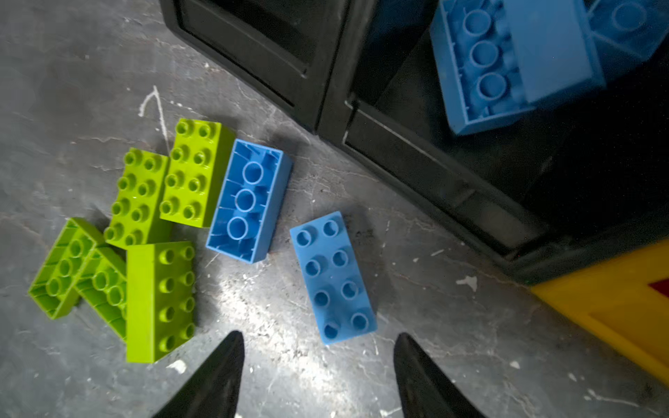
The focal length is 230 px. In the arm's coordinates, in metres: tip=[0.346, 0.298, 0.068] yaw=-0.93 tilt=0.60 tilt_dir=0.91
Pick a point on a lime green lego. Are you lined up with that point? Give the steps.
Lime green lego: pixel (203, 142)
Going straight down, the gripper lands at: (327, 315)
Error right in the picture ≈ -0.079 m
Error up in the picture ≈ 0.095 m
Picture right, in the arm's axes = (cos(yaw), sin(yaw)) = (cos(-0.93), sin(-0.93)) = (0.598, -0.802)
Picture up, in the arm's axes = (-sin(yaw), cos(yaw)) = (0.802, 0.598)
Move = error right * picture right + error up * picture up = -0.079 * (0.598, -0.802) + 0.095 * (0.802, 0.598) = (0.029, 0.120) m
New position = tip + move = (0.346, 0.298) + (0.029, 0.120) = (0.375, 0.418) m
Distance to move = sqrt(0.029^2 + 0.120^2) = 0.123 m
Lined up (within 0.02 m)? 0.123 >= 0.02, so no
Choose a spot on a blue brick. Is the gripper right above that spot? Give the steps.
Blue brick: pixel (321, 242)
Going straight down, the gripper lands at: (327, 315)
Error right in the picture ≈ -0.003 m
Error up in the picture ≈ 0.036 m
Picture right, in the arm's axes = (cos(yaw), sin(yaw)) = (cos(-0.93), sin(-0.93)) = (0.598, -0.802)
Picture up, in the arm's axes = (-sin(yaw), cos(yaw)) = (0.802, 0.598)
Move = error right * picture right + error up * picture up = -0.003 * (0.598, -0.802) + 0.036 * (0.802, 0.598) = (0.027, 0.024) m
New position = tip + move = (0.346, 0.298) + (0.027, 0.024) = (0.373, 0.322) m
Distance to move = sqrt(0.027^2 + 0.024^2) = 0.036 m
Lined up (within 0.02 m)? 0.036 >= 0.02, so no
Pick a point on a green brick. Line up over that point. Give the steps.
Green brick: pixel (138, 227)
Going straight down, the gripper lands at: (327, 315)
Error right in the picture ≈ -0.126 m
Error up in the picture ≈ 0.045 m
Picture right, in the arm's axes = (cos(yaw), sin(yaw)) = (cos(-0.93), sin(-0.93)) = (0.598, -0.802)
Picture up, in the arm's axes = (-sin(yaw), cos(yaw)) = (0.802, 0.598)
Move = error right * picture right + error up * picture up = -0.126 * (0.598, -0.802) + 0.045 * (0.802, 0.598) = (-0.039, 0.128) m
New position = tip + move = (0.346, 0.298) + (-0.039, 0.128) = (0.307, 0.426) m
Distance to move = sqrt((-0.039)^2 + 0.128^2) = 0.134 m
Lined up before the move (within 0.02 m)? 0.134 >= 0.02, so no
